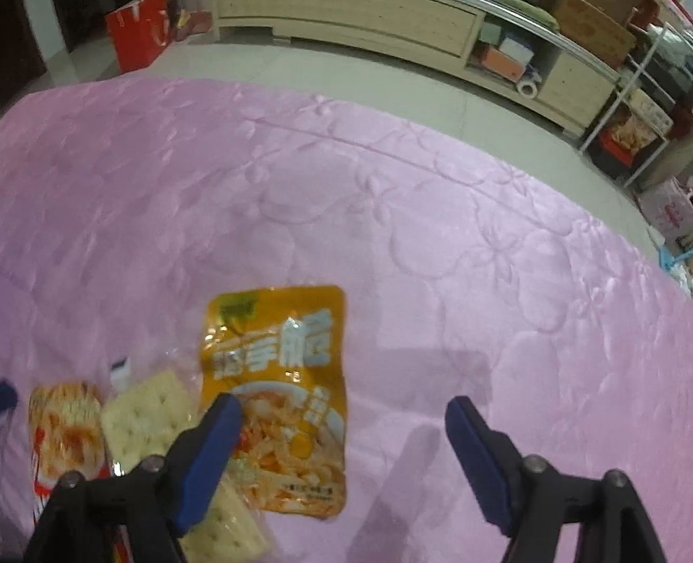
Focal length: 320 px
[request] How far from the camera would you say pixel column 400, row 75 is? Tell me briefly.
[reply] 104.9 cm.
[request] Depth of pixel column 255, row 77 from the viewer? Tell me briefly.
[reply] Roughly 96.4 cm.
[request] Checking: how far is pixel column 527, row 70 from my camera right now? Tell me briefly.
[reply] I'd estimate 92.8 cm.
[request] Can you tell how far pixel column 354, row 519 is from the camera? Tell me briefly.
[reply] About 9.6 cm.
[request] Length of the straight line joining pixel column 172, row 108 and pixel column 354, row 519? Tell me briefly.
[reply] It comes to 27.6 cm.
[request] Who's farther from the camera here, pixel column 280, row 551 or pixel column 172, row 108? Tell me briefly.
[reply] Pixel column 172, row 108, I'd say.
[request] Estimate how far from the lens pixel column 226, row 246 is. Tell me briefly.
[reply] Around 14.2 cm.
